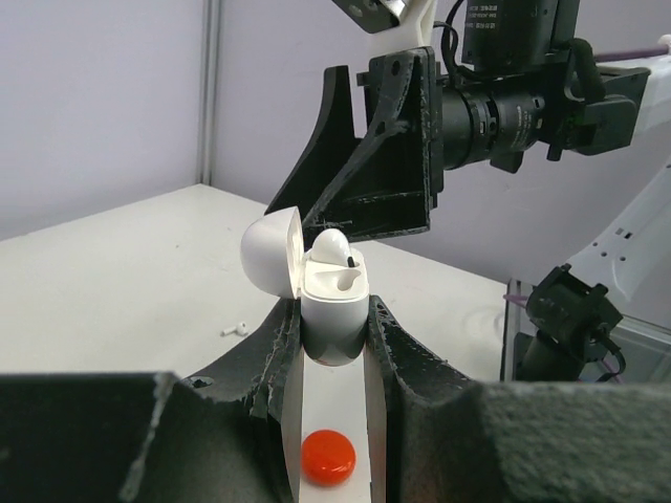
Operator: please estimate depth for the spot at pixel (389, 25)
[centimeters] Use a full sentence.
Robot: From the lens, the spot at pixel (389, 25) is about 25.1 centimeters away.
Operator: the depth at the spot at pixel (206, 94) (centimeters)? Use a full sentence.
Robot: The spot at pixel (206, 94) has a depth from the camera of 90.5 centimeters.
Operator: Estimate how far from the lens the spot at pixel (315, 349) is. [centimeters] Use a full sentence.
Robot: From the lens, the spot at pixel (315, 349) is about 12.2 centimeters away.
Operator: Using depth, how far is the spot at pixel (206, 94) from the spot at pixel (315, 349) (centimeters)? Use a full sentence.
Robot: Going straight from the spot at pixel (206, 94) to the spot at pixel (315, 349) covers 91.6 centimeters.
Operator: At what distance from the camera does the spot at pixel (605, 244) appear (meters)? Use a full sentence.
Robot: The spot at pixel (605, 244) lies at roughly 0.444 meters from the camera.
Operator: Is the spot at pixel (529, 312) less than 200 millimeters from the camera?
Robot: No.
